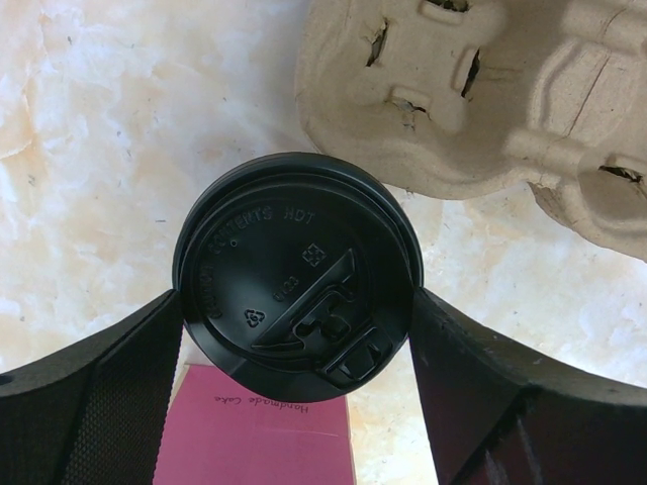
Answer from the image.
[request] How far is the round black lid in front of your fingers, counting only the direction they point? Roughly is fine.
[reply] 6 mm.
